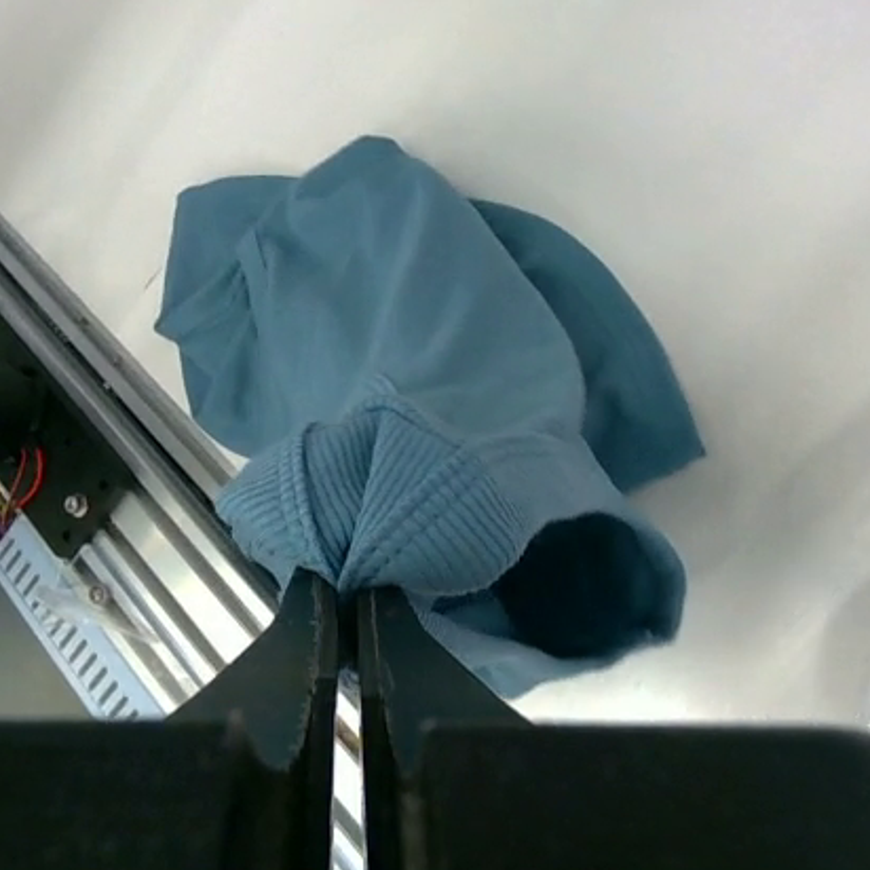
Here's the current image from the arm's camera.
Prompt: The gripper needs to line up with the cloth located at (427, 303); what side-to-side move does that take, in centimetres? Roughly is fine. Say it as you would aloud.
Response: Three centimetres to the right

